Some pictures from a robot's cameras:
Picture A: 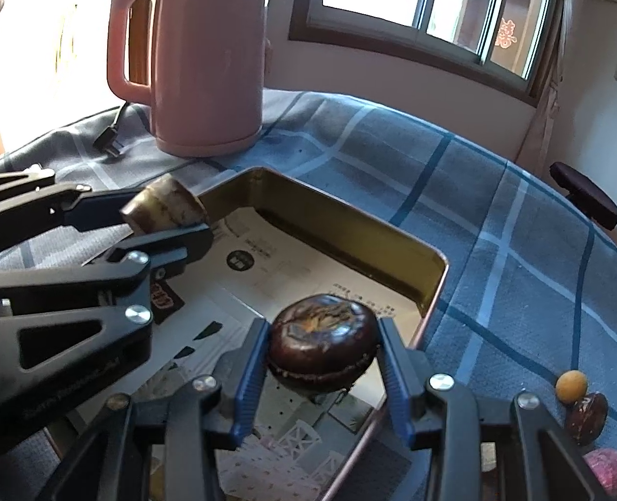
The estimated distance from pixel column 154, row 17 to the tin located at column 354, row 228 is 306 mm.
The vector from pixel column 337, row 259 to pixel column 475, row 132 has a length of 1814 mm.
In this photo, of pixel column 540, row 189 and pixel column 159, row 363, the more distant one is pixel column 540, row 189.
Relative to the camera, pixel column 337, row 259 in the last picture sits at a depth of 214 mm.
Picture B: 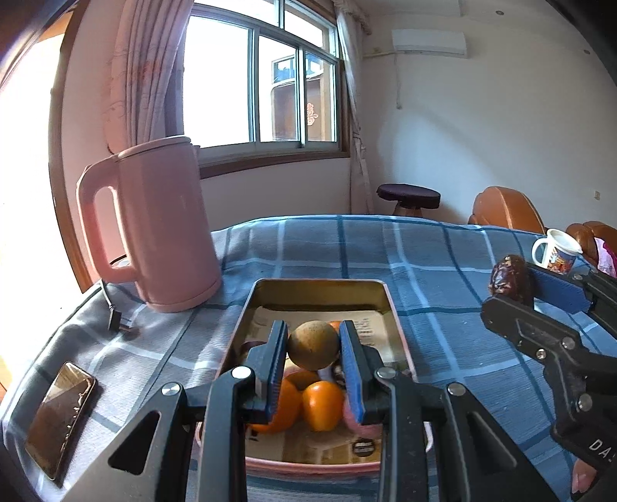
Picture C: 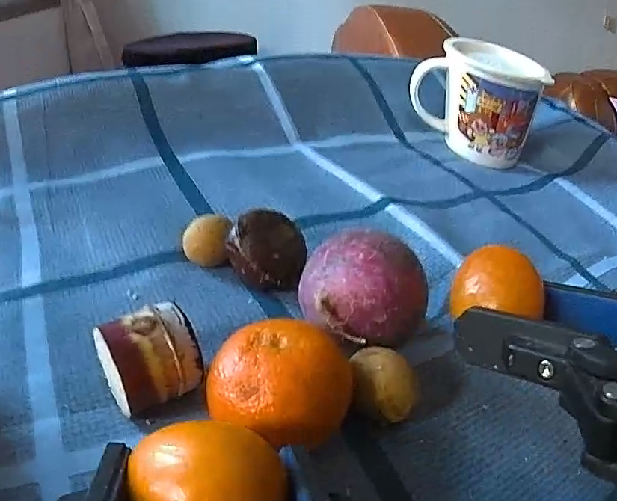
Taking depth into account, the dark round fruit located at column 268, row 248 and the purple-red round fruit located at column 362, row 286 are 62 mm apart.
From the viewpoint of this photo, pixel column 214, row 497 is 83 mm away.
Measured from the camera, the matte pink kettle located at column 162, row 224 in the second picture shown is 252 mm away.
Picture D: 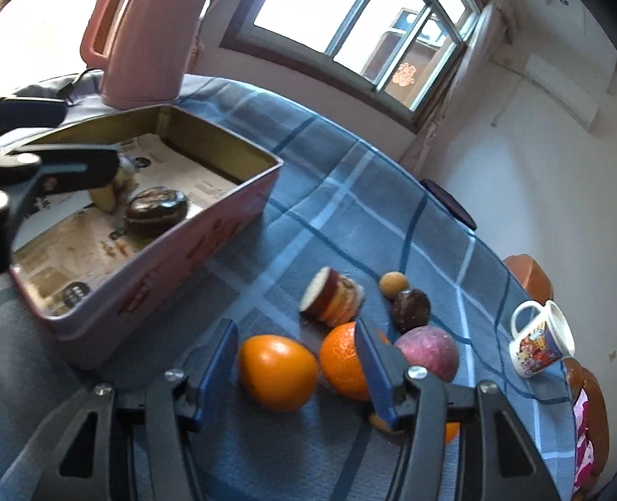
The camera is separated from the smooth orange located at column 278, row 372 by 100 mm.
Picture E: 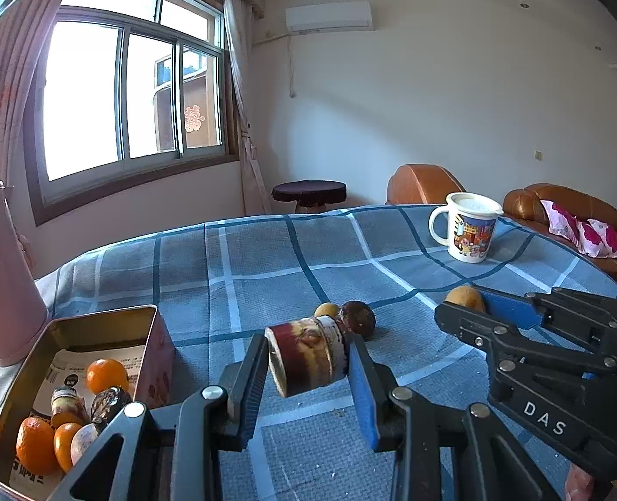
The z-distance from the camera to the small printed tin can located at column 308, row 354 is 103 mm.
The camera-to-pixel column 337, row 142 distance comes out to 2411 mm.
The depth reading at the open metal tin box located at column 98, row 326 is 206 mm.
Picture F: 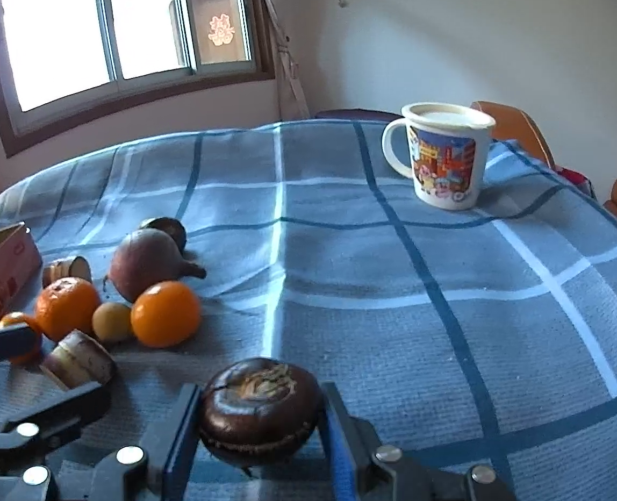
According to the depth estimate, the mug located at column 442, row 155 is 294 mm from the camera.
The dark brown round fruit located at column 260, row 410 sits 88 mm from the camera.
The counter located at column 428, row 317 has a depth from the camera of 185 mm.
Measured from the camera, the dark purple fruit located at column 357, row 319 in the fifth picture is 238 mm away.
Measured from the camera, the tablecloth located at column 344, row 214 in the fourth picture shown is 287 mm away.
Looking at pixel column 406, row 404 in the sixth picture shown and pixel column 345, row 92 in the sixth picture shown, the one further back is pixel column 345, row 92 in the sixth picture shown.
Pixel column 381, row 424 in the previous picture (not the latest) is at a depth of 65 mm.
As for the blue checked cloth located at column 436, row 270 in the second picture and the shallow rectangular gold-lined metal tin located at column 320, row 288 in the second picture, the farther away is the blue checked cloth.
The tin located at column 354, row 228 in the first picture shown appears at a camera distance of 195 mm.
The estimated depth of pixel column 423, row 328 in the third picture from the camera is 203 mm.
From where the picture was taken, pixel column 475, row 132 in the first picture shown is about 1537 mm away.
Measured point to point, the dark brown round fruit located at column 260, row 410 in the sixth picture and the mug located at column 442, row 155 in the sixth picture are 289 mm apart.
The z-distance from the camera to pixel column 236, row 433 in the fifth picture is 61 mm.
